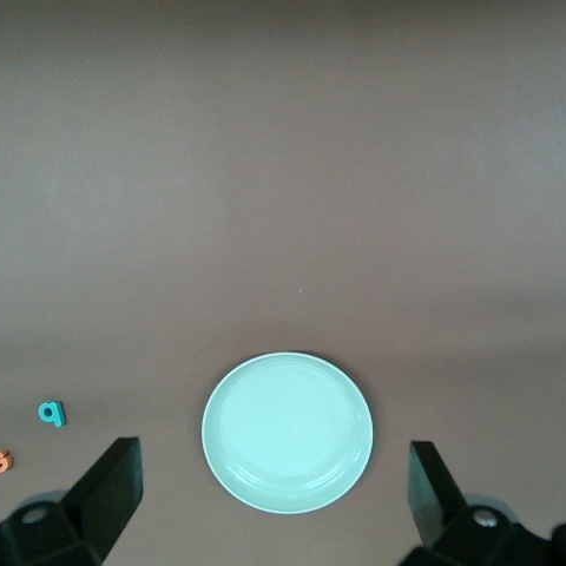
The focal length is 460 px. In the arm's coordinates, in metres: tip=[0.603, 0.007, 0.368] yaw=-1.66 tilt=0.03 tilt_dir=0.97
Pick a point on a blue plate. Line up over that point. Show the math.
Blue plate: at (287, 423)
Spot straight below the gripper: (306, 304)
Gap right in the picture: about -0.025 m
Gap up in the picture: about -0.145 m
Picture right, in the arm's axes = (cos(yaw), sin(yaw)) = (cos(-1.66), sin(-1.66)) = (-0.089, -0.996)
Picture up, in the arm's axes = (-sin(yaw), cos(yaw)) = (0.996, -0.089)
Move = gap right * picture right + gap up * picture up = -0.025 * (-0.089, -0.996) + (-0.145) * (0.996, -0.089) = (-0.142, 0.038) m
New position = tip + move = (0.603, 0.007) + (-0.142, 0.038) = (0.461, 0.045) m
Length of the move = sqrt((-0.142)^2 + 0.038^2) = 0.147 m
Lined up to begin with (within 0.02 m)? 0.147 >= 0.02, so no
